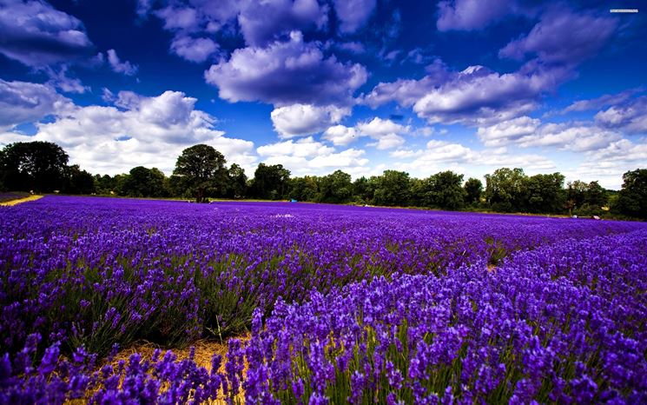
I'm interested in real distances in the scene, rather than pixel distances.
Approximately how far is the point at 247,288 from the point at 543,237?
7.64m

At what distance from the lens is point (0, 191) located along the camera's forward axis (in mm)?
29688

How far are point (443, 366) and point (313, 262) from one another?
233 centimetres

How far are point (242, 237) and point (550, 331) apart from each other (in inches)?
147

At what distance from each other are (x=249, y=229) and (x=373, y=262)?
9.44ft

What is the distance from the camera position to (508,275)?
2.51 m

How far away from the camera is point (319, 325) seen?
149 centimetres

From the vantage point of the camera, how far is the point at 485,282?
2383 mm

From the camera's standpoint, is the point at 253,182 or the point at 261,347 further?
the point at 253,182

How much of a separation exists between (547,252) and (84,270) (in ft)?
17.5

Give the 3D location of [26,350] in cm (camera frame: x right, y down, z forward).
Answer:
(-93, 47, 93)

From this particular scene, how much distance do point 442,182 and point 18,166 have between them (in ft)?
196

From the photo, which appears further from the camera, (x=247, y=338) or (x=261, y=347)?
(x=247, y=338)

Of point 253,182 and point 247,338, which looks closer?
point 247,338

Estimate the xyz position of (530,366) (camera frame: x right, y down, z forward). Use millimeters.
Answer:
(718, 569, 1030)

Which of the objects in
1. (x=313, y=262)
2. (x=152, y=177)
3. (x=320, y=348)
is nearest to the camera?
(x=320, y=348)

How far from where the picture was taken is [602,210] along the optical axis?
38.4 meters

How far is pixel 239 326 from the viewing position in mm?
2559

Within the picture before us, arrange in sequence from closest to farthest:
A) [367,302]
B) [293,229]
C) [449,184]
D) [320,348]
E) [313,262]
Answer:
[320,348], [367,302], [313,262], [293,229], [449,184]

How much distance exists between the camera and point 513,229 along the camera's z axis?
28.3 feet

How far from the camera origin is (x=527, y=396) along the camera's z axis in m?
0.99

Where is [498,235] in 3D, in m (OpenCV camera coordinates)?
(4.24, 0.79, 7.16)

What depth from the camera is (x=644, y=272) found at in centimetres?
303
